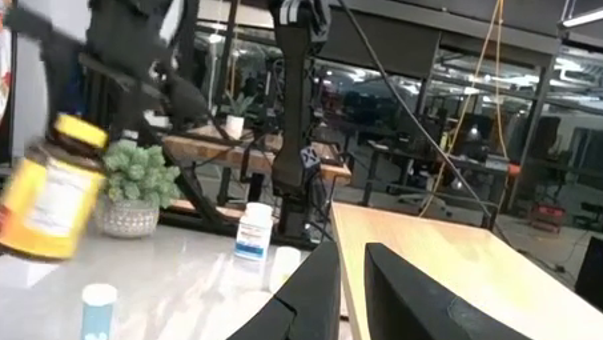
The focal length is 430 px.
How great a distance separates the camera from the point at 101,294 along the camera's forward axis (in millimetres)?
389

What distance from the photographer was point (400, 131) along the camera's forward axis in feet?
14.35

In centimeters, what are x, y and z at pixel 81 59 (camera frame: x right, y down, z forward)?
(-19.6, -9.8, 40.1)

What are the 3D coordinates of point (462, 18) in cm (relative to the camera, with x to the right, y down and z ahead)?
(168.3, -157.9, 453.7)

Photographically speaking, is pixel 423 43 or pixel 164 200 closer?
pixel 164 200

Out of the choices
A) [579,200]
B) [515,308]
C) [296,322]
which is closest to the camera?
[296,322]

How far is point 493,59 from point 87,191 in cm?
481.1

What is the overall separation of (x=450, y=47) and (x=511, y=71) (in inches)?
27.05

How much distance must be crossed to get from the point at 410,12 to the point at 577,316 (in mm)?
4748

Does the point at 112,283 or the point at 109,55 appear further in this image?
the point at 112,283

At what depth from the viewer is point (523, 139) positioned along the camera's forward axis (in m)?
4.54

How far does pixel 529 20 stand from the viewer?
4.45 metres

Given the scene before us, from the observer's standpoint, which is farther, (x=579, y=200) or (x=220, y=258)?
(x=579, y=200)

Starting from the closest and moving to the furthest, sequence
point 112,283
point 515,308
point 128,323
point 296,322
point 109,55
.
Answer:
point 296,322, point 515,308, point 109,55, point 128,323, point 112,283

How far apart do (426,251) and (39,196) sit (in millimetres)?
349

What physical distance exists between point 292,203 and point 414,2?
440.0 cm

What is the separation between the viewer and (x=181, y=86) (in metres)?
0.46

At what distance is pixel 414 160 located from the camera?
4402 millimetres

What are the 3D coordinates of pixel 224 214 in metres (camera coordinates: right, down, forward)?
(-0.148, 0.086, 0.846)

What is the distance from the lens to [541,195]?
4.52 metres

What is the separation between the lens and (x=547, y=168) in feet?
14.74

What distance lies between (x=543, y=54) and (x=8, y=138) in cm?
508.3

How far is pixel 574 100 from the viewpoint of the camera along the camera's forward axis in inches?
172.85
